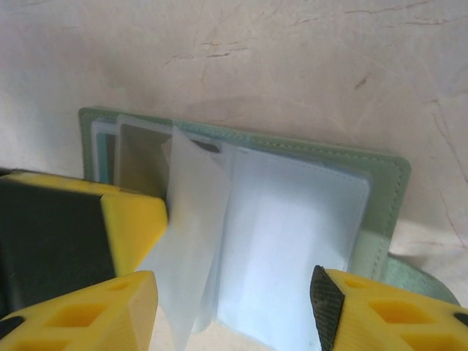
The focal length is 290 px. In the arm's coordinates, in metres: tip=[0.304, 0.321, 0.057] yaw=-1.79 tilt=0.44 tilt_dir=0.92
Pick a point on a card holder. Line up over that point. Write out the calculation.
Card holder: at (384, 183)
Spot straight below the gripper: (271, 229)
Error right in the picture ≈ 0.042 m
Error up in the picture ≈ 0.026 m
Picture right, in the arm's axes = (cos(yaw), sin(yaw)) = (cos(-1.79), sin(-1.79)) = (-0.217, -0.976)
Picture up, in the arm's axes = (-sin(yaw), cos(yaw)) = (0.976, -0.217)
Move = error right * picture right + error up * picture up = 0.042 * (-0.217, -0.976) + 0.026 * (0.976, -0.217) = (0.016, -0.047) m
New position = tip + move = (0.304, 0.321) + (0.016, -0.047) = (0.320, 0.274) m
Length of the move = sqrt(0.016^2 + (-0.047)^2) = 0.050 m
Lined up to begin with (within 0.02 m)? 0.050 >= 0.02, so no
